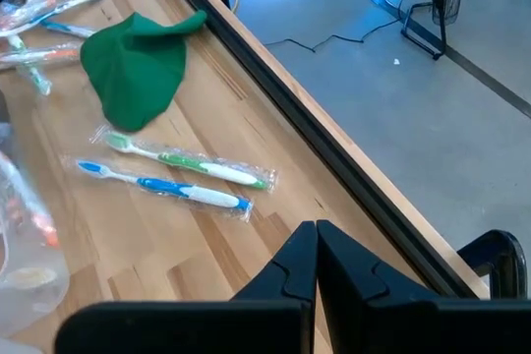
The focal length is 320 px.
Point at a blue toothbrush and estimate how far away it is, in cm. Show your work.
Location: (186, 191)
Endpoints: (77, 166), (252, 206)
Span in the image = √((252 - 77)² + (206 - 166)²) = 180 px
True span ≈ 18.5 cm
Distance from the camera = focal length · true span / span in the image = 320 · 18.5 / 180 = 32.9 cm
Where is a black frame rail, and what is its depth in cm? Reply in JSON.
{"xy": [442, 278], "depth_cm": 26.2}
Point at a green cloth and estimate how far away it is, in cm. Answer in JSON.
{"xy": [133, 54], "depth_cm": 36.1}
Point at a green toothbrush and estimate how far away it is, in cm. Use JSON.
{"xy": [118, 141], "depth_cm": 34.8}
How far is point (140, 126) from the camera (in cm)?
36.0
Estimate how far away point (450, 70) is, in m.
1.646
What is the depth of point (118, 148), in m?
0.344
